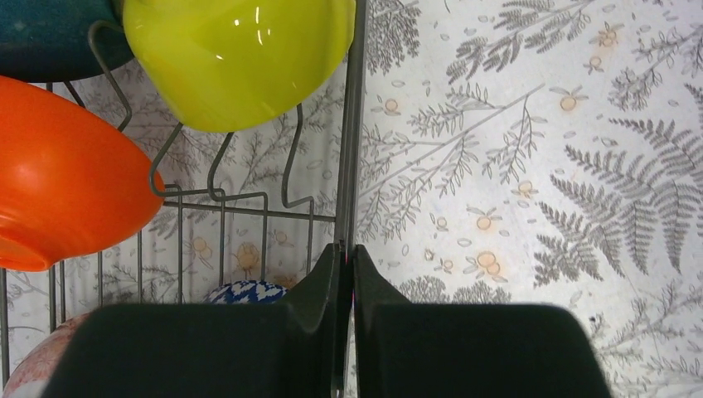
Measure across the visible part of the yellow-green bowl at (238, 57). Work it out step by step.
Actual size: about 8.2 cm
Opposite edges: (143, 66), (336, 66)
Apparent size = 336 - 143 = 193 px
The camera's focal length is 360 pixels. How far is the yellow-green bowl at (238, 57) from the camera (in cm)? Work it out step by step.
Depth = focal length * actual size / apparent size = 360 * 8.2 / 193 = 15.3 cm
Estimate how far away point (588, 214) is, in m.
0.22
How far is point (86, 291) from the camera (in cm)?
28.2
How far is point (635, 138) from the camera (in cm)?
21.2
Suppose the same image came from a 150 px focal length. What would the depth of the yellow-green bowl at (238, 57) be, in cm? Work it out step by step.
Depth = focal length * actual size / apparent size = 150 * 8.2 / 193 = 6.4 cm
